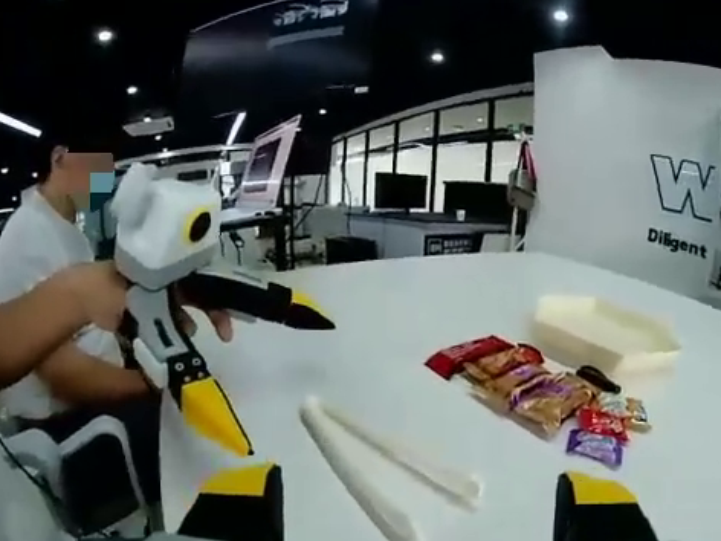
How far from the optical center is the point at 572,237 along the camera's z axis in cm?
221.5

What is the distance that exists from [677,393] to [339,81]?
15.964 ft

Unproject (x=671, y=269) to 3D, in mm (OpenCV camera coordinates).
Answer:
(2248, -142, 1554)

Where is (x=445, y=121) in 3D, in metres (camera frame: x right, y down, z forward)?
(1.044, -2.058, 3.928)

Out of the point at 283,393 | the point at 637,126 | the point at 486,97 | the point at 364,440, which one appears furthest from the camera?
the point at 486,97

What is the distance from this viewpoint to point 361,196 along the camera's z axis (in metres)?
5.134

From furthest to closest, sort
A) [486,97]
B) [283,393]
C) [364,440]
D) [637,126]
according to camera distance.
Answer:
[486,97] > [637,126] > [283,393] > [364,440]

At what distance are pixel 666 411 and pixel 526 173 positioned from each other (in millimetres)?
2546

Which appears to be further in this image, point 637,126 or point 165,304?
point 637,126

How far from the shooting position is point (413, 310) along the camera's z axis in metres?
0.431

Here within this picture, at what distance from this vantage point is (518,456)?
161 mm

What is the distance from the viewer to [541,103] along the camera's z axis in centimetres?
224.5

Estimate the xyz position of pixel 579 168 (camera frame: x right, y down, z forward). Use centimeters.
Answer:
(170.4, -92.0, 208.9)

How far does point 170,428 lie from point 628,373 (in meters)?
0.416

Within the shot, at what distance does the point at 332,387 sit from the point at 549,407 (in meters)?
0.174

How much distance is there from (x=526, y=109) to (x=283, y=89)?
3229 mm

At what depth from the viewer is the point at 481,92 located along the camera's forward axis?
3.376m

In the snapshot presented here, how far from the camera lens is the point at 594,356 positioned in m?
0.244

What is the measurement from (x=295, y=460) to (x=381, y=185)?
271.1cm

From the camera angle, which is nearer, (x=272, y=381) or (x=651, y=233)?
(x=272, y=381)

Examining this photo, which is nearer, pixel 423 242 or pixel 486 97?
pixel 423 242

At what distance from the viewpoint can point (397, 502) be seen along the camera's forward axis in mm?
137

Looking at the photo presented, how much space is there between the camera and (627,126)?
169.9cm
